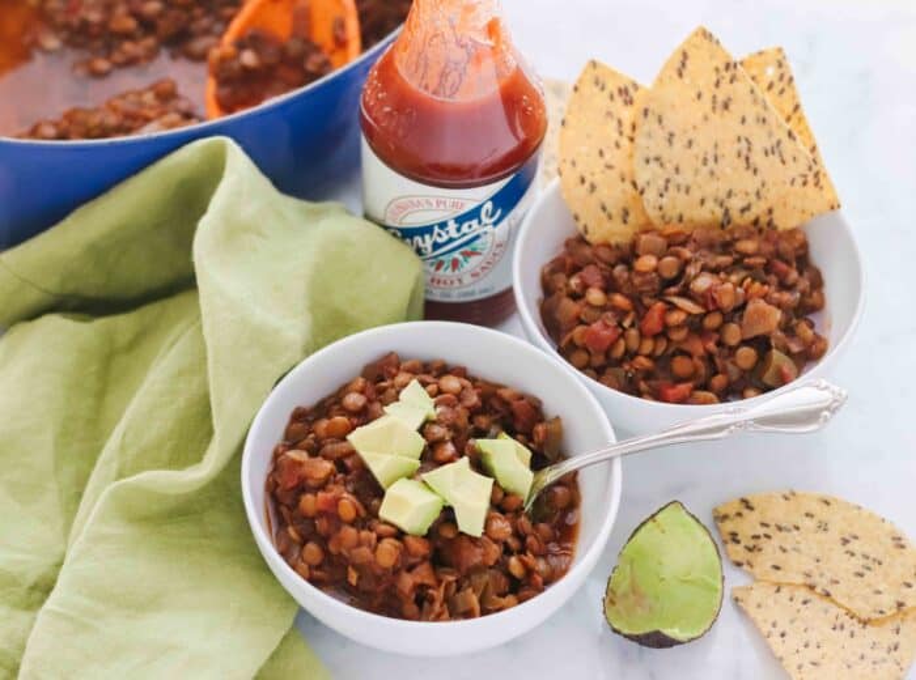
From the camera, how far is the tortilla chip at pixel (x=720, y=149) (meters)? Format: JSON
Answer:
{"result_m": 0.677}
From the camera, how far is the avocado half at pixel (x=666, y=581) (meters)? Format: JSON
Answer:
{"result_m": 0.628}
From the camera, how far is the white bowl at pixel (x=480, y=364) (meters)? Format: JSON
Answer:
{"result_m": 0.666}
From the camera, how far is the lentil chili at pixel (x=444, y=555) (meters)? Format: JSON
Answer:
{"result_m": 0.606}
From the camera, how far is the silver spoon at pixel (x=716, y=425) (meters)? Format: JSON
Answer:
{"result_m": 0.635}
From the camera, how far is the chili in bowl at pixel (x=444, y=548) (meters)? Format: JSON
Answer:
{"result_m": 0.606}
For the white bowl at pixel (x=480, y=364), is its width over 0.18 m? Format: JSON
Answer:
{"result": false}
